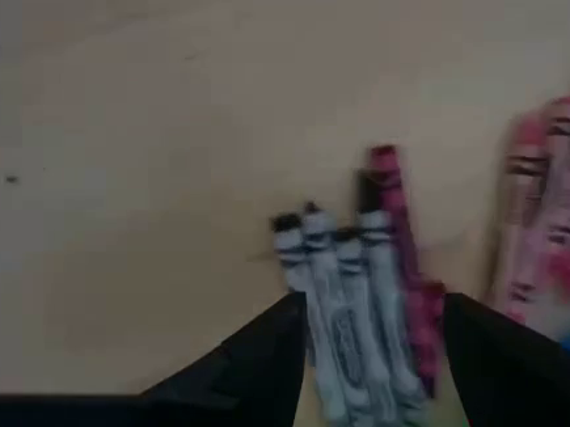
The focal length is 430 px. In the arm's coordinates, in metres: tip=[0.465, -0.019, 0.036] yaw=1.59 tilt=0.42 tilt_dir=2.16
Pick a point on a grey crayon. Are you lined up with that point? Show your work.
Grey crayon: pixel (346, 236)
Spot straight below the gripper: (339, 288)
Error right in the image ~ 0.002 m
Error up in the image ~ 0.017 m
Image right, in the arm's axes = (cos(yaw), sin(yaw)) = (cos(1.59), sin(1.59)) = (-0.019, 1.000)
Image up, in the arm's axes = (-sin(yaw), cos(yaw)) = (-1.000, -0.019)
Move = error right * image right + error up * image up = 0.002 * (-0.019, 1.000) + 0.017 * (-1.000, -0.019) = (-0.017, 0.002) m
New position = tip + move = (0.465, -0.019) + (-0.017, 0.002) = (0.448, -0.017) m
Distance to move = sqrt((-0.017)**2 + 0.002**2) = 0.017 m
Lined up (within 0.02 m)? 0.017 < 0.02, so yes
